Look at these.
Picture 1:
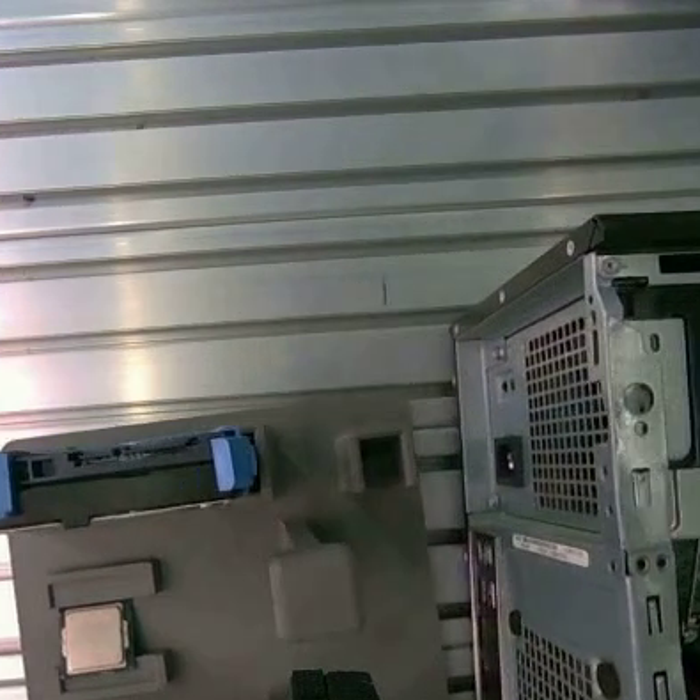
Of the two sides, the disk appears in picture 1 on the left.
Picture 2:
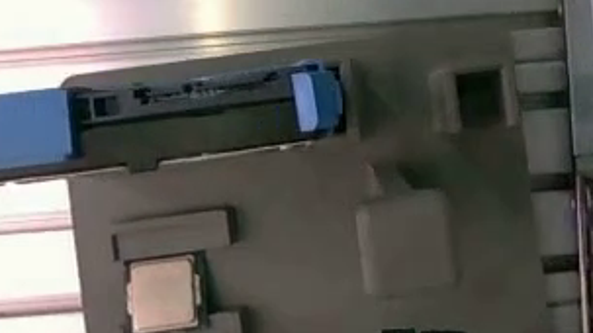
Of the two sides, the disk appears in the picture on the left.
